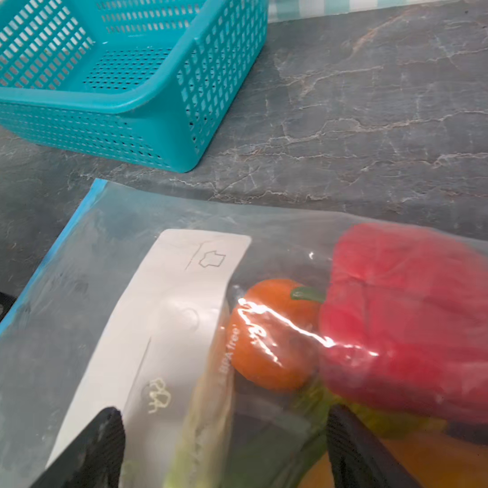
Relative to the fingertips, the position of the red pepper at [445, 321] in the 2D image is higher.
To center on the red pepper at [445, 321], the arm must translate right.
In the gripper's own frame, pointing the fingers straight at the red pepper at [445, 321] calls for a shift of 71 mm to the right and 27 mm up.
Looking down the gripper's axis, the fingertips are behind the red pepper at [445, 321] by 14 mm.
